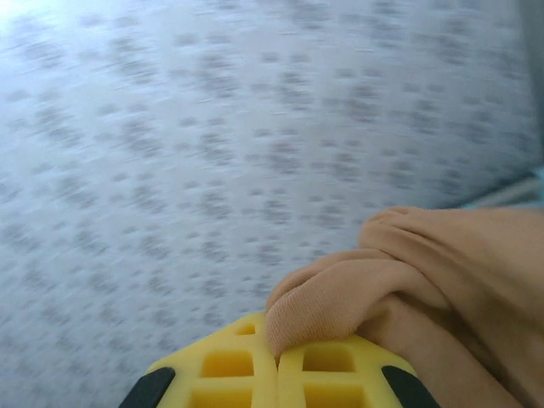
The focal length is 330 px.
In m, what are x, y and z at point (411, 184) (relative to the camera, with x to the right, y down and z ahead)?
(0.200, -0.030, 0.478)

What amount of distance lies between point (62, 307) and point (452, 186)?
64.1cm

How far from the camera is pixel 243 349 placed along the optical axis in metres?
0.072

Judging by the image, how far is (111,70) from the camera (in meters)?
0.336

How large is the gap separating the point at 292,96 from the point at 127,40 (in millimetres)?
179

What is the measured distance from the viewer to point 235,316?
0.608 meters

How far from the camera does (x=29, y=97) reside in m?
0.340

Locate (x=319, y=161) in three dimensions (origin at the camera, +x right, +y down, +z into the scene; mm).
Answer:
(60, -57, 435)

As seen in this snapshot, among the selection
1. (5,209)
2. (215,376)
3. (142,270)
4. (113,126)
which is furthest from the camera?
(142,270)

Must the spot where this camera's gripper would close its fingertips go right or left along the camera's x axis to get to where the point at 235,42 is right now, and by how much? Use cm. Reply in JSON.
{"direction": "left", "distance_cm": 4.0}

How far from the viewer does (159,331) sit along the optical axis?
0.605 m

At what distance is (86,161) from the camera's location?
0.391 meters

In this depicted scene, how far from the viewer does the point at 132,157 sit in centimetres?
39.7

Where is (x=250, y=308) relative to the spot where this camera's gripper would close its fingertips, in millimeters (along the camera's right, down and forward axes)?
(-42, 154, 508)

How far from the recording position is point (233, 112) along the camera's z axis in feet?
1.247

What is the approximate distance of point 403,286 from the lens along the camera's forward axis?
0.096 meters

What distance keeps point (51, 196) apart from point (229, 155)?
9.08 inches

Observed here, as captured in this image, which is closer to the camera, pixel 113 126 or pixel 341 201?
pixel 113 126

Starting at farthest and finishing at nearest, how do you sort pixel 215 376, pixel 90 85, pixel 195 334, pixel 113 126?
pixel 195 334 → pixel 113 126 → pixel 90 85 → pixel 215 376

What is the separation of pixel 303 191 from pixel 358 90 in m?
0.150

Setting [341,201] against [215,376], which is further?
[341,201]

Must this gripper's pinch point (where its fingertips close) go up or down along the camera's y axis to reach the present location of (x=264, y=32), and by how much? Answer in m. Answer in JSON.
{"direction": "up", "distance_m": 0.209}

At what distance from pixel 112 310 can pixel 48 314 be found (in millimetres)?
100

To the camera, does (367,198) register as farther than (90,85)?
Yes

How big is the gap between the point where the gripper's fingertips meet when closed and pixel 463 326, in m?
0.066

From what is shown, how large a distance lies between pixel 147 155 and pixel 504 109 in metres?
0.455

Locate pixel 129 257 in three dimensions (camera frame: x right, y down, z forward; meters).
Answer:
(-0.213, 0.080, 0.491)
